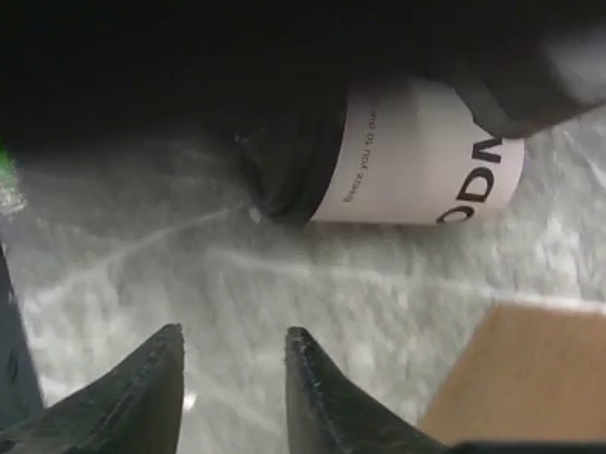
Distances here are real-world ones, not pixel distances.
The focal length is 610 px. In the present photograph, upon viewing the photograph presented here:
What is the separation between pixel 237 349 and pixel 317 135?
0.437ft

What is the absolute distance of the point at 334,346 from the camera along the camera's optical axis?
0.343 meters

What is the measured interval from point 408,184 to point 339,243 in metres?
0.073

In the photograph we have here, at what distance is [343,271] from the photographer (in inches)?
13.59

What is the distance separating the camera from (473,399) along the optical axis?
31.2 centimetres

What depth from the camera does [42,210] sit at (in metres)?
0.311

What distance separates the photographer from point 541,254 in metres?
0.372

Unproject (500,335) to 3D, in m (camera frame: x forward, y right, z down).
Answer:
(0.333, 0.106, 0.059)

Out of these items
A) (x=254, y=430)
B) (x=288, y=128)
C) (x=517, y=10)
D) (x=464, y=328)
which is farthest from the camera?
(x=464, y=328)

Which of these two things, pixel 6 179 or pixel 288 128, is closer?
pixel 288 128

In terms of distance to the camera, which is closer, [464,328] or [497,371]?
[497,371]

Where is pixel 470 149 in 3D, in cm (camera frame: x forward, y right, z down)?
(28.4, 7.6, -3.5)

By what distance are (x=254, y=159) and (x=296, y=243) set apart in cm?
5.1

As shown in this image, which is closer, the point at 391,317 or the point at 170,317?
the point at 170,317

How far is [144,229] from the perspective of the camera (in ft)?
1.056

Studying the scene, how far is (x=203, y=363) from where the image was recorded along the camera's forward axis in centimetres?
32.6

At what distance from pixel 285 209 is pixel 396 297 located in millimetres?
97

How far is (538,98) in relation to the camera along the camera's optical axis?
94 mm

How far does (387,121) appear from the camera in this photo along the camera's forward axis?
0.263m

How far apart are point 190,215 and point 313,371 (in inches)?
9.01

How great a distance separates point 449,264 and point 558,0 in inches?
11.21

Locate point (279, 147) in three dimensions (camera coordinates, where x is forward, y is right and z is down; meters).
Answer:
(0.281, -0.011, -0.036)

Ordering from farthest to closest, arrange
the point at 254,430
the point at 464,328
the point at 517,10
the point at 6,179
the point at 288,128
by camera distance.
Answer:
the point at 464,328 → the point at 254,430 → the point at 6,179 → the point at 288,128 → the point at 517,10
